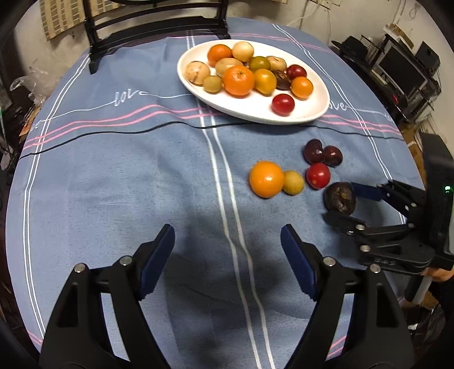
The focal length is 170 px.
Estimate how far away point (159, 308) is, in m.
0.121
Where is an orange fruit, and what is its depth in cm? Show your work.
Pixel: (267, 178)
Opposite edges: (253, 166), (279, 192)
Span in pixels = sqrt((279 - 253)^2 + (192 - 166)^2) = 37 px
Actual span: about 3.6 cm
Distance from the camera = focal length * actual span / span in pixels = 170 * 3.6 / 37 = 16.5 cm
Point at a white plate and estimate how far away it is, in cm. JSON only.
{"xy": [254, 108], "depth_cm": 22.8}
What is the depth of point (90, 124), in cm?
19.0
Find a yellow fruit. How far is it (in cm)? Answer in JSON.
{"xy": [294, 185], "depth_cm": 17.4}
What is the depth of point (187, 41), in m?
0.327
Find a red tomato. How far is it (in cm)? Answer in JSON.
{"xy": [317, 174], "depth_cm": 18.0}
